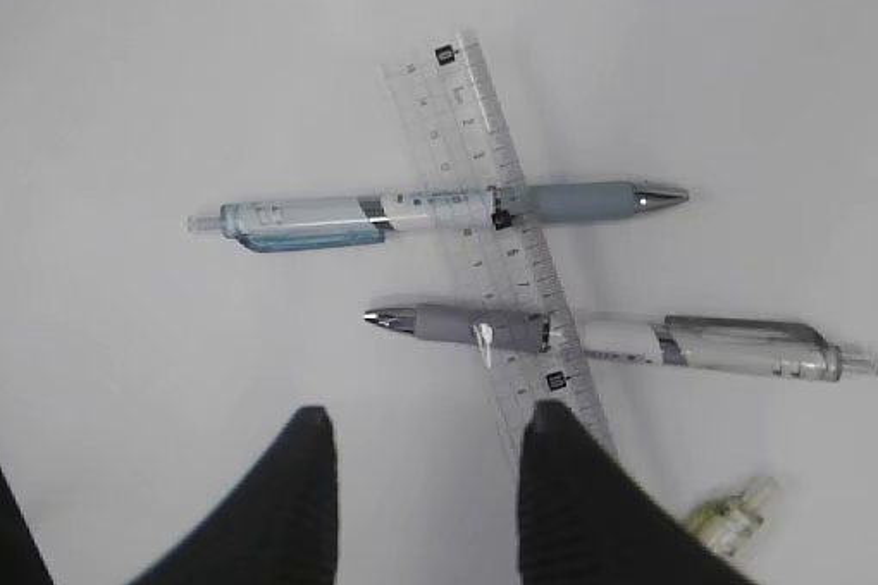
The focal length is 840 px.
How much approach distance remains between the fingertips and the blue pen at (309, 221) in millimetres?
136 millimetres.
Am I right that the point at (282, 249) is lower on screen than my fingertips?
No.
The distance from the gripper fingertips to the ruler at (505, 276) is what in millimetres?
137 millimetres.
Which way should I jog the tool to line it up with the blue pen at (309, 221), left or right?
Left.
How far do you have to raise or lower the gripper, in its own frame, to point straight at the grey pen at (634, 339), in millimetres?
56 millimetres down.
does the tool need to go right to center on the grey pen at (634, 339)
Yes.
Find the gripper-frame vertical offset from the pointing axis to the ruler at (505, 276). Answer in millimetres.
39 millimetres down.
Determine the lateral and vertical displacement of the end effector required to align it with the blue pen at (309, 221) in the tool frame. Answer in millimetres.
32 millimetres left, 23 millimetres down.
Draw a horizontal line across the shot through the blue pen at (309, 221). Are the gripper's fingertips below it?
Yes.
